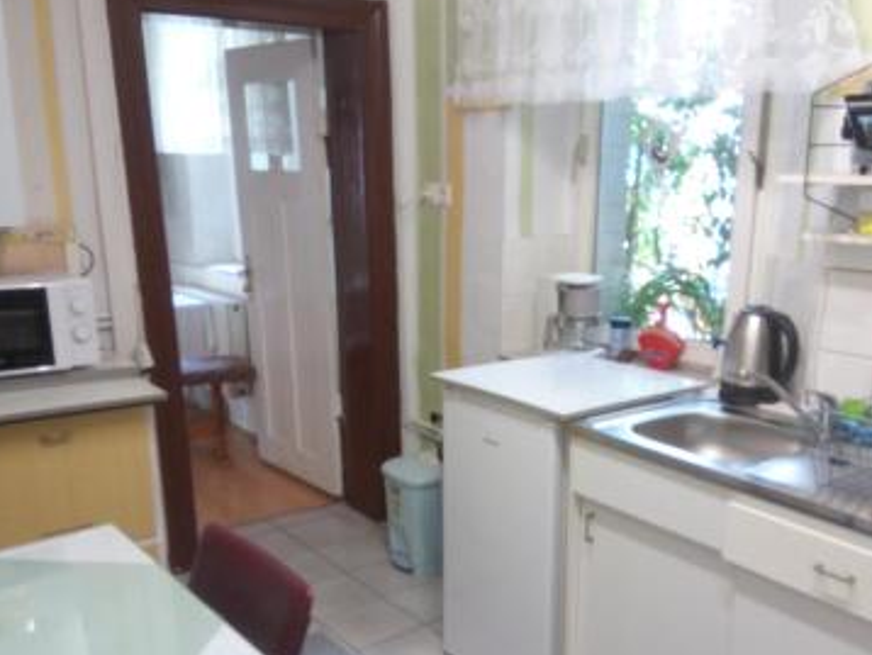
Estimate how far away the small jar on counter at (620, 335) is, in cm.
295.5
